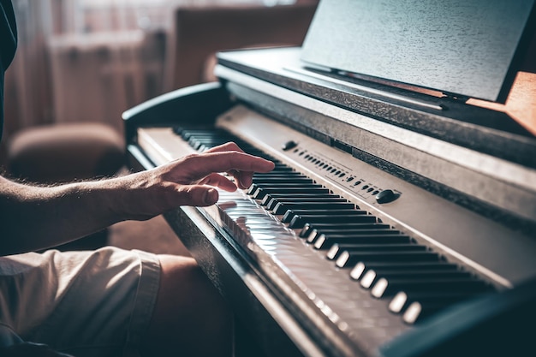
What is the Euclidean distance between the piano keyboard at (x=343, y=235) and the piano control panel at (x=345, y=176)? Best guess: 0.20 m.
